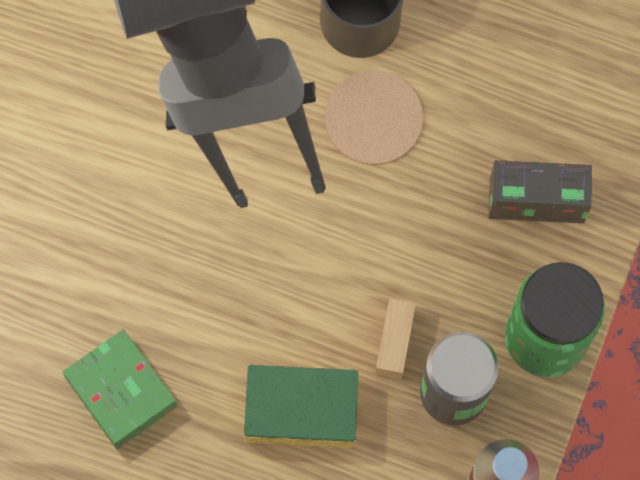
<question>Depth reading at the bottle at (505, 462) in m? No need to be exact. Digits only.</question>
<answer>2.1</answer>
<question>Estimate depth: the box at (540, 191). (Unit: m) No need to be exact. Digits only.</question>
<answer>2.2</answer>
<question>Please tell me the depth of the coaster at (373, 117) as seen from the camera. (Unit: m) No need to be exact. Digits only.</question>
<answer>2.3</answer>
